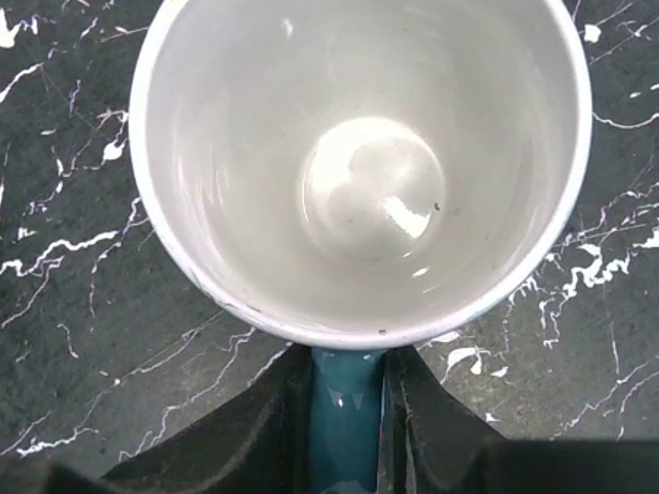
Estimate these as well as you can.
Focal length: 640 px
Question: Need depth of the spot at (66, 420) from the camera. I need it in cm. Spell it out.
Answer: Twenty-two centimetres

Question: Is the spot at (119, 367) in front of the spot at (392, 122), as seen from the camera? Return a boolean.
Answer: False

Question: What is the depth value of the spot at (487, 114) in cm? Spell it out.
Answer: Thirteen centimetres

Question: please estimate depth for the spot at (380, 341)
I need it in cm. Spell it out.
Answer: Eleven centimetres

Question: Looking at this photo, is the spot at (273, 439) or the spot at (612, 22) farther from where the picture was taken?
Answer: The spot at (612, 22)

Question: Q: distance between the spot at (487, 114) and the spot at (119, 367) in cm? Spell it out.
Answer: Sixteen centimetres

